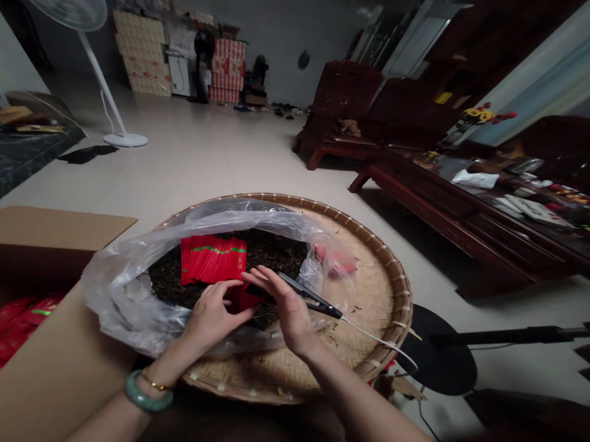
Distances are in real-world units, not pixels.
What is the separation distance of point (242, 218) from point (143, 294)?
267 millimetres

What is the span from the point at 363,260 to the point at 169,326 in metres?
0.54

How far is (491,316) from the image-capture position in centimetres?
124.6

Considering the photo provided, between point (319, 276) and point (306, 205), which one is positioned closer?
point (319, 276)

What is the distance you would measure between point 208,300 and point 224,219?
19.4 centimetres

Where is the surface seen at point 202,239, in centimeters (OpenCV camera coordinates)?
(-20.1, 5.4, 39.0)

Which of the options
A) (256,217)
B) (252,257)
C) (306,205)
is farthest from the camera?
(306,205)

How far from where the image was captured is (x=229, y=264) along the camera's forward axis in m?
0.41

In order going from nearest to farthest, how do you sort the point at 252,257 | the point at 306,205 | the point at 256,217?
1. the point at 256,217
2. the point at 252,257
3. the point at 306,205

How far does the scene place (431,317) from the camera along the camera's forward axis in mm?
1066

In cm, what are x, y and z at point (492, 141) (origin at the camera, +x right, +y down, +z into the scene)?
(225.3, -122.6, 256.7)

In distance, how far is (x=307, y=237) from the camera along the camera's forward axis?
1.525 feet

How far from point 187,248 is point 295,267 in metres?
0.25

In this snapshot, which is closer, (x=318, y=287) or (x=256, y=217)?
(x=256, y=217)

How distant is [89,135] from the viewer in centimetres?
145.8

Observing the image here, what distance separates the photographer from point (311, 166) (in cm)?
205.2

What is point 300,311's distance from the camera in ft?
0.77

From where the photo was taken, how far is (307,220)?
17.79 inches

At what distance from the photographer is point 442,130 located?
285.3cm

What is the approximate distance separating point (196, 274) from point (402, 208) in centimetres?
168.8

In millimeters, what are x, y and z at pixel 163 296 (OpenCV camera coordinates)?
(-242, 186, 322)

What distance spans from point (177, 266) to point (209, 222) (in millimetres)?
136
